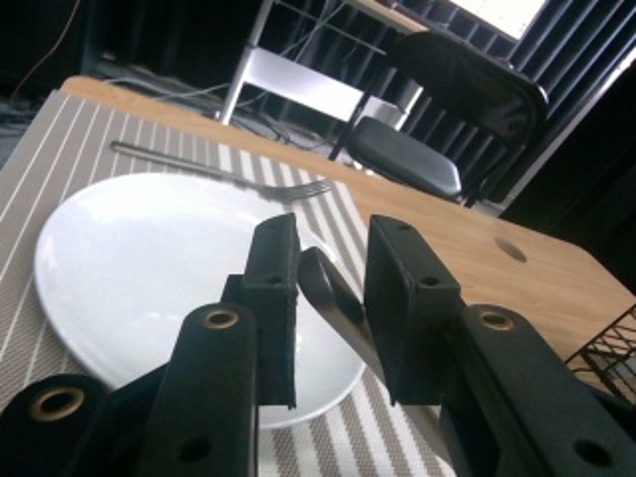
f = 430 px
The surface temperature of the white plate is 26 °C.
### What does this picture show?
A robot gripper's black jaws are around a metal utensil beside a white plate and a fork on a striped placemat.

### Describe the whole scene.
A wooden table holds a striped placemat with a white plate and a fork on it, and a black gripper in the foreground has a metal utensil between its jaws. Behind the table are a black folding chair, a white-framed piece of furniture and some loose cables. Dark curtain-like material hangs in the background, and part of a black wire basket or rack shows at the right edge.

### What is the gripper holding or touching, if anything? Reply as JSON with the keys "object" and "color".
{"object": "metal utensil", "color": "silver"}

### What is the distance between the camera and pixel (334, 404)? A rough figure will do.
Roughly 22 cm

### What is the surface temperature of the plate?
26 °C

